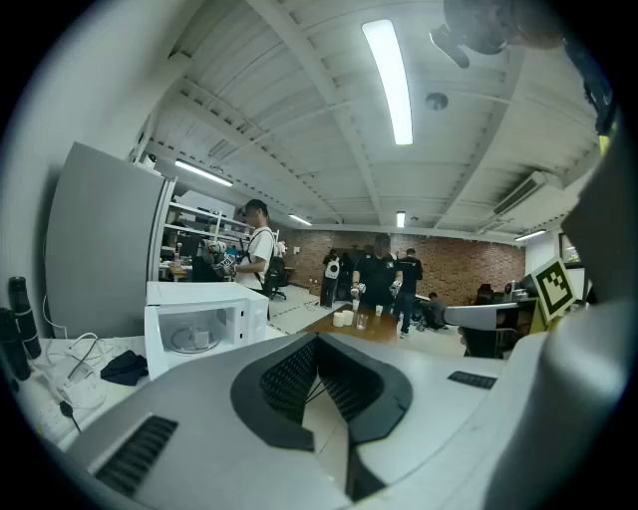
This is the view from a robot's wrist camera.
microwave (x, y): 204,334
